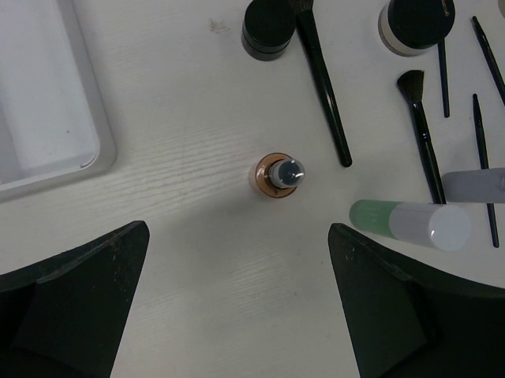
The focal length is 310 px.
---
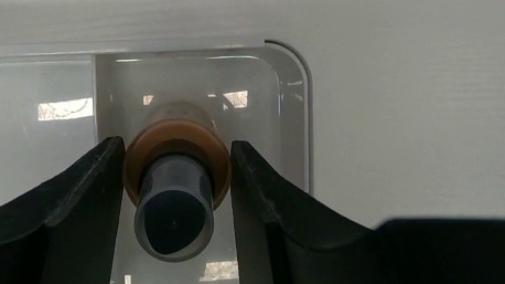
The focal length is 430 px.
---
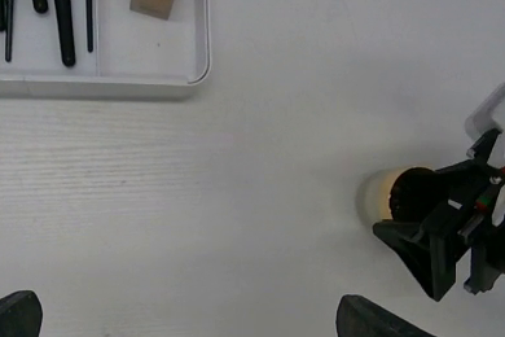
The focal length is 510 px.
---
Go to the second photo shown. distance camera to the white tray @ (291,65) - 19.9 centimetres
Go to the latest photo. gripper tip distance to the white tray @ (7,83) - 28.8 centimetres
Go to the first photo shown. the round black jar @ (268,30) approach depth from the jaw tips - 19.2 centimetres
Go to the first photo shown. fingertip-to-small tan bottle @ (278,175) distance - 6.5 centimetres
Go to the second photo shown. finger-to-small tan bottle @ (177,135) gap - 2.0 centimetres
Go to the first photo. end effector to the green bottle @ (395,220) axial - 4.7 centimetres
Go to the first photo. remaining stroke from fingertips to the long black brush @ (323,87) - 17.9 centimetres
